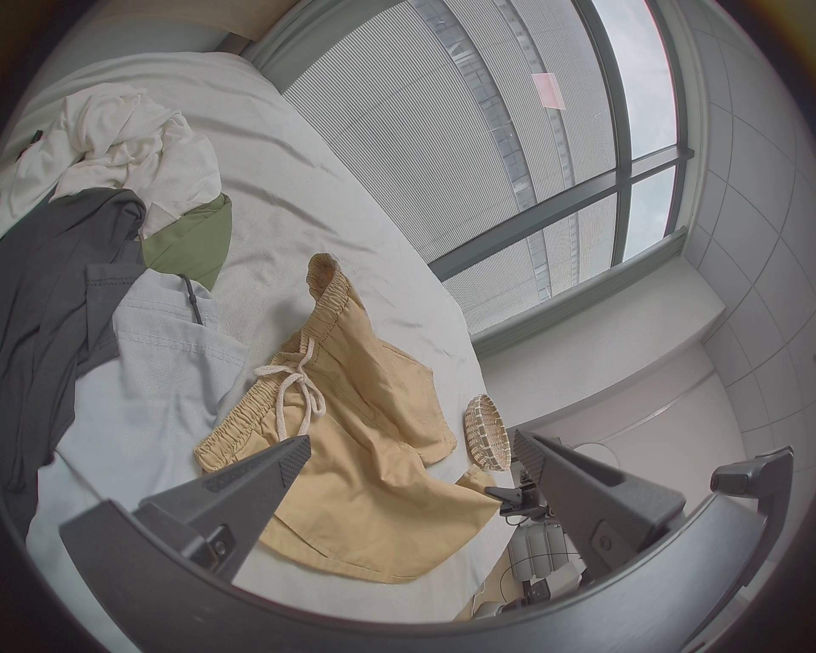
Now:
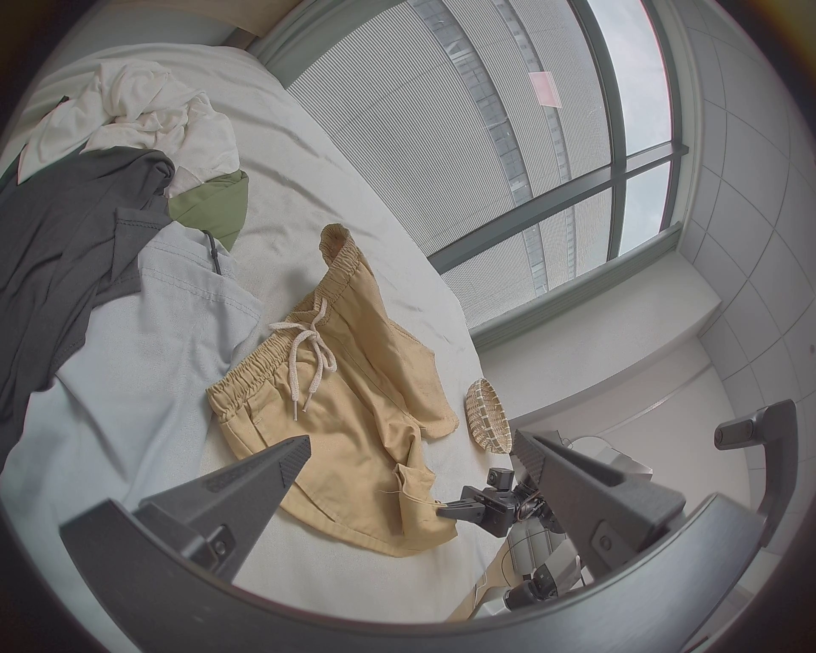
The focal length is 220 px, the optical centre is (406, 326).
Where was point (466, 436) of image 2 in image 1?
[464, 455]
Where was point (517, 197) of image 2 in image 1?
[521, 199]
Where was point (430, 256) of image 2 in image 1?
[431, 263]
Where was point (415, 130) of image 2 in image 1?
[416, 135]
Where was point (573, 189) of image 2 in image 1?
[577, 194]
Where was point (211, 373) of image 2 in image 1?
[199, 428]
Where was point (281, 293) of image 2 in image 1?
[268, 329]
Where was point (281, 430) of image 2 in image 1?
hidden
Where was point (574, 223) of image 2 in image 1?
[578, 227]
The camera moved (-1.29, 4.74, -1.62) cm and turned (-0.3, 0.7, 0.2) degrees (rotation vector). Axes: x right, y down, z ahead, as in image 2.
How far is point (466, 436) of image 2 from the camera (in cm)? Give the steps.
In image 1: (464, 455)
Lens distortion: too large to triangulate
Depth ≈ 58.5 cm
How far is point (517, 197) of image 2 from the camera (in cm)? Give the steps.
In image 1: (521, 199)
Lens distortion: too large to triangulate
Depth ≈ 125.2 cm
